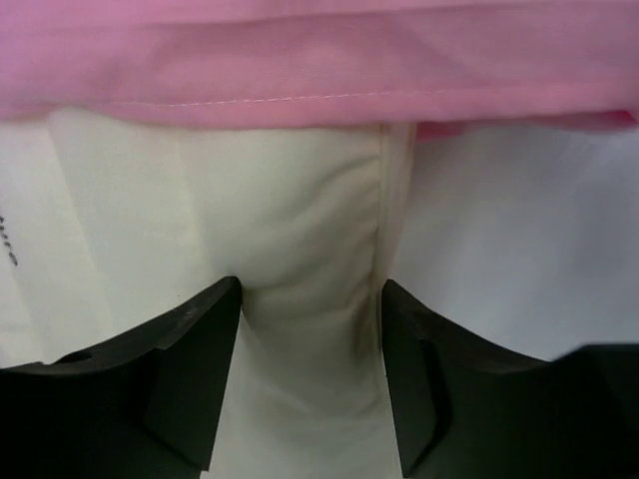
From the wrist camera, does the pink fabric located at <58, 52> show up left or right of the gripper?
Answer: left
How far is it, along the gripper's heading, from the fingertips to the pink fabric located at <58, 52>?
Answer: roughly 0.074 meters
